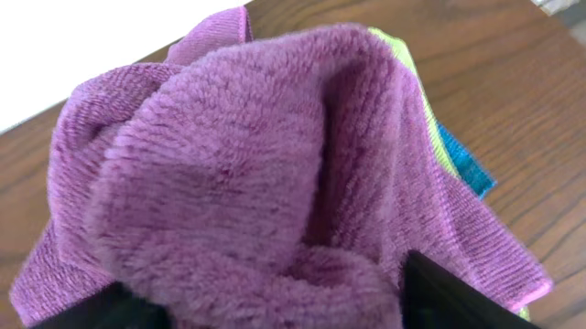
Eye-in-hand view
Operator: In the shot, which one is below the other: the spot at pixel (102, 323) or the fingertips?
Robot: the spot at pixel (102, 323)
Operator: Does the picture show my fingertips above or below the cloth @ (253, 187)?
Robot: below
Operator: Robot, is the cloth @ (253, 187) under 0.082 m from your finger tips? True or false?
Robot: true
